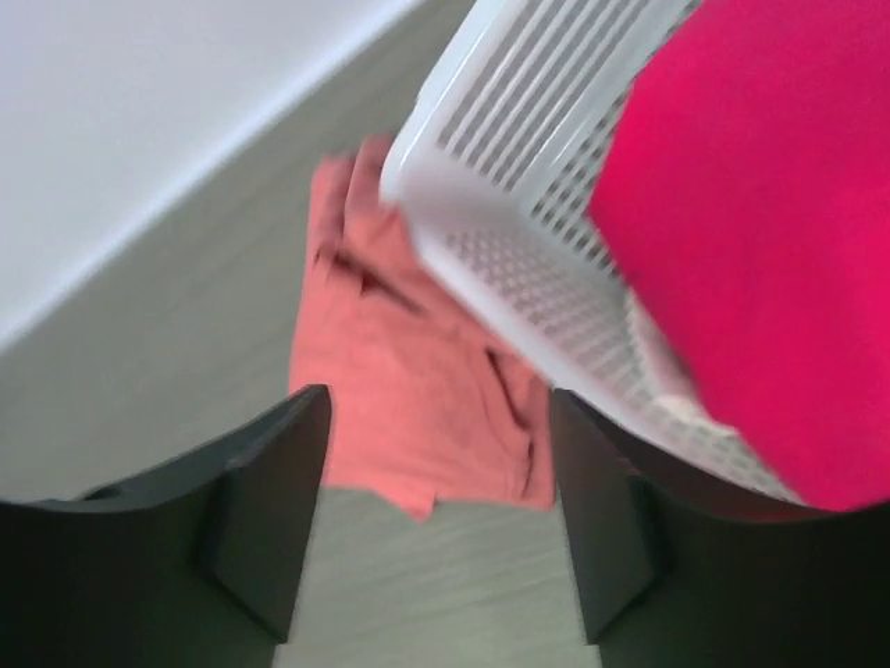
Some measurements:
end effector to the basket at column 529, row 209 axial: 20.0 cm
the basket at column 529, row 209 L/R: Right
